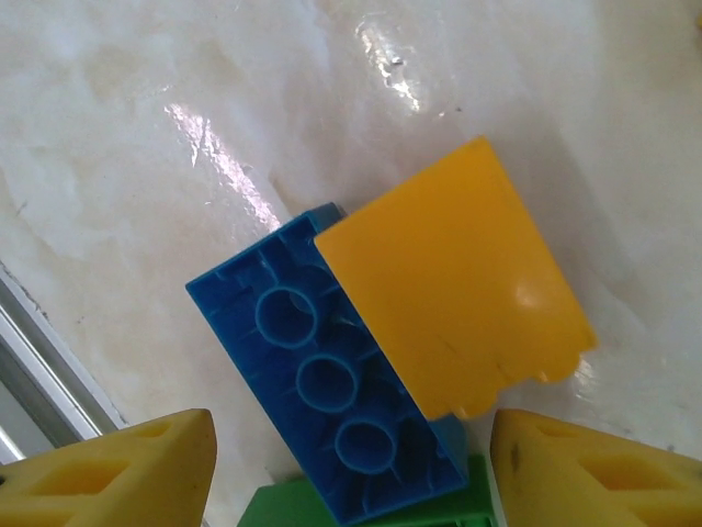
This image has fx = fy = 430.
Operator: Which side of the yellow-orange brick seen at (450,286) is the inner side, facing the blue brick seen at (318,384), in the image, right or left?
Robot: left
Operator: A robot computes the horizontal offset from the yellow-orange brick seen at (450,286) to the blue brick seen at (318,384) in image pixels, with x increasing rightward. Is that offset positive or negative?
Robot: negative
Operator: Reading the photo row by row from the top, which of the green brick seen at (287,506) or the blue brick seen at (318,384) would you reach first?
Robot: the blue brick
Operator: If a torch held at the camera lights two identical objects, which ends up lit more weakly, the yellow-orange brick seen at (450,286) or the green brick seen at (287,506)?
Robot: the green brick
